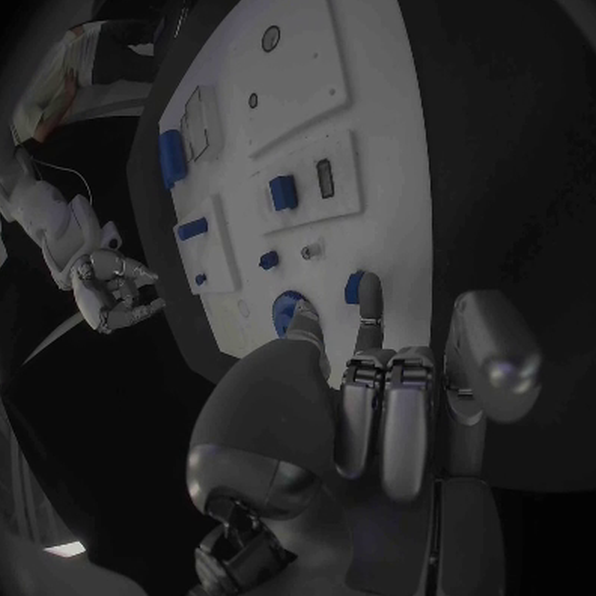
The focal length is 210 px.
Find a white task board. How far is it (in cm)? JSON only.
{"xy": [337, 148], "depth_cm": 12.9}
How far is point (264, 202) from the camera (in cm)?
18.3
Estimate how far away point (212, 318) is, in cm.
35.9
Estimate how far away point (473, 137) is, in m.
0.092
